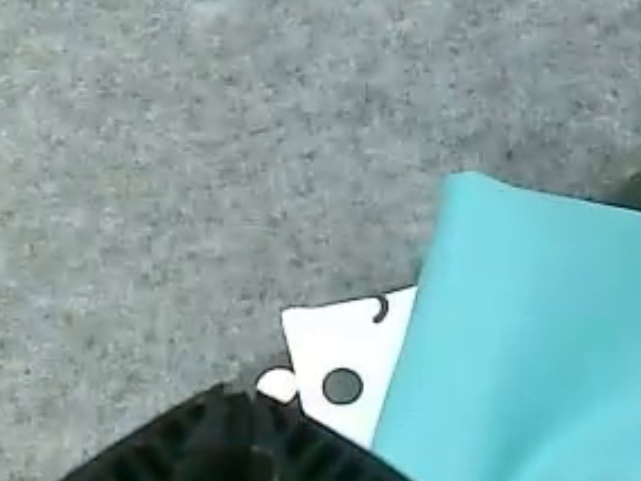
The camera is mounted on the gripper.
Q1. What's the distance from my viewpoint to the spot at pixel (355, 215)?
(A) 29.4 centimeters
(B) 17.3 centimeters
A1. A

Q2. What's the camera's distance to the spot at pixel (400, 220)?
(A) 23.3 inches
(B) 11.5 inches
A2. B

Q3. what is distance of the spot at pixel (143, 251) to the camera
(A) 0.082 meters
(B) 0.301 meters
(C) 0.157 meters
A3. B

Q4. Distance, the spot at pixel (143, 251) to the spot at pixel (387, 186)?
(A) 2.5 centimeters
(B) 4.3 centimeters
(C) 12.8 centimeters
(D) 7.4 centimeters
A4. D

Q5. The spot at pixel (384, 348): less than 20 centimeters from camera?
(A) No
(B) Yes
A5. A

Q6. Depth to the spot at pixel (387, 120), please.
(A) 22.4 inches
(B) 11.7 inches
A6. B

